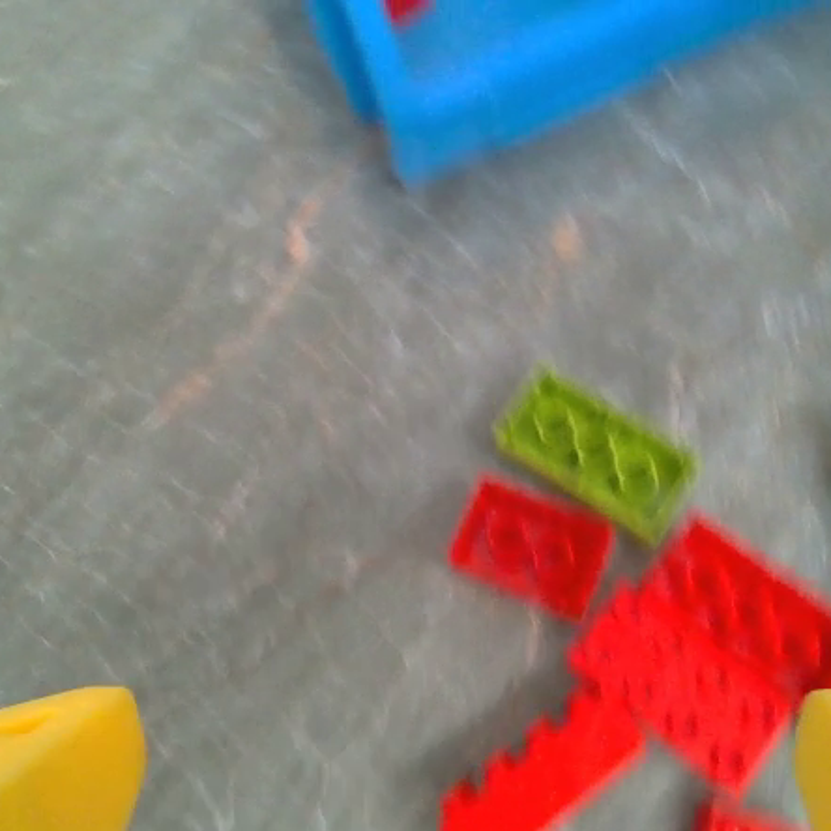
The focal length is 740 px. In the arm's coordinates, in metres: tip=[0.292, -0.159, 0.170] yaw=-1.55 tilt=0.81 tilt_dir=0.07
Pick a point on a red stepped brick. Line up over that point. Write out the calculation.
Red stepped brick: pixel (541, 781)
Going straight down, the gripper lands at: (496, 723)
Gap right in the picture ≈ 0.014 m
Gap up in the picture ≈ -0.015 m
Picture right, in the arm's axes = (cos(yaw), sin(yaw)) = (cos(-1.55), sin(-1.55)) = (0.021, -1.000)
Picture up, in the arm's axes = (-sin(yaw), cos(yaw)) = (1.000, 0.021)
Move = gap right × picture right + gap up × picture up = 0.014 × (0.021, -1.000) + (-0.015) × (1.000, 0.021) = (-0.015, -0.014) m
Goal = tip + move = (0.292, -0.159) + (-0.015, -0.014) = (0.277, -0.173) m
Length of the move = √((-0.015)² + (-0.014)²) = 0.021 m
Lined up before moving (within 0.02 m)? 0.021 ≥ 0.02, so no
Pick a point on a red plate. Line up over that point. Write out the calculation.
Red plate: pixel (538, 547)
Going straight down, the gripper lands at: (496, 723)
Gap right in the picture ≈ 0.015 m
Gap up in the picture ≈ 0.055 m
Picture right, in the arm's axes = (cos(yaw), sin(yaw)) = (cos(-1.55), sin(-1.55)) = (0.021, -1.000)
Picture up, in the arm's axes = (-sin(yaw), cos(yaw)) = (1.000, 0.021)
Move = gap right × picture right + gap up × picture up = 0.015 × (0.021, -1.000) + 0.055 × (1.000, 0.021) = (0.055, -0.014) m
Goal = tip + move = (0.292, -0.159) + (0.055, -0.014) = (0.347, -0.173) m
Length of the move = √(0.055² + (-0.014)²) = 0.057 m
Lined up before moving (within 0.02 m)? 0.057 ≥ 0.02, so no
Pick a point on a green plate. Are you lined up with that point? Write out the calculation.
Green plate: pixel (592, 450)
Going straight down, the gripper lands at: (496, 723)
Gap right in the picture ≈ 0.036 m
Gap up in the picture ≈ 0.089 m
Picture right, in the arm's axes = (cos(yaw), sin(yaw)) = (cos(-1.55), sin(-1.55)) = (0.021, -1.000)
Picture up, in the arm's axes = (-sin(yaw), cos(yaw)) = (1.000, 0.021)
Move = gap right × picture right + gap up × picture up = 0.036 × (0.021, -1.000) + 0.089 × (1.000, 0.021) = (0.090, -0.034) m
Goal = tip + move = (0.292, -0.159) + (0.090, -0.034) = (0.382, -0.193) m
Length of the move = √(0.090² + (-0.034)²) = 0.096 m
Lined up (within 0.02 m)? 0.096 ≥ 0.02, so no
